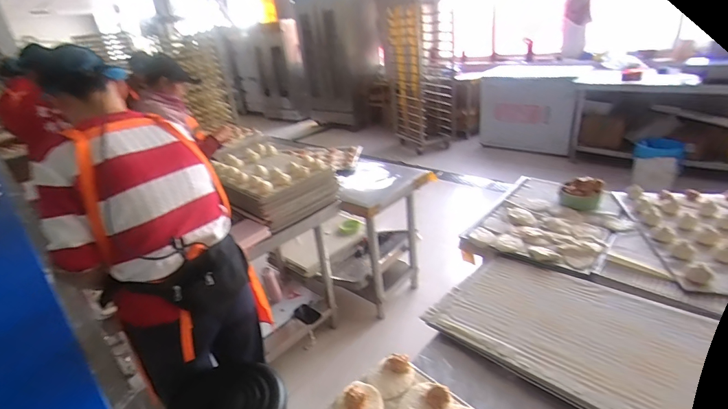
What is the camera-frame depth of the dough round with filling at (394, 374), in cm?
81.8
